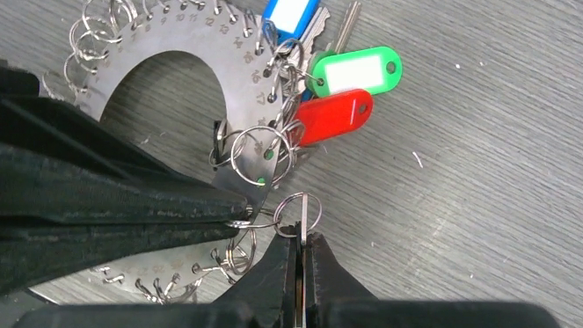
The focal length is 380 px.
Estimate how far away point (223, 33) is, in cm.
15.7
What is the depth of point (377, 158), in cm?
20.1
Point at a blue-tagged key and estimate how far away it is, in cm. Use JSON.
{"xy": [292, 10], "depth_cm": 18.8}
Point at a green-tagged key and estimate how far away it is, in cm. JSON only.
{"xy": [368, 69], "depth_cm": 18.7}
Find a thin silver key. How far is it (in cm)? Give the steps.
Position in the image: (337, 47)
Edges: (333, 52), (360, 2)
Span in the image = √((360 - 333)² + (52 - 2)²) = 57 px
Physical span ≈ 2.8 cm
Depth = focal length · physical span / span in the image = 380 · 2.8 / 57 = 18.7 cm
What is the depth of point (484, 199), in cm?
19.9
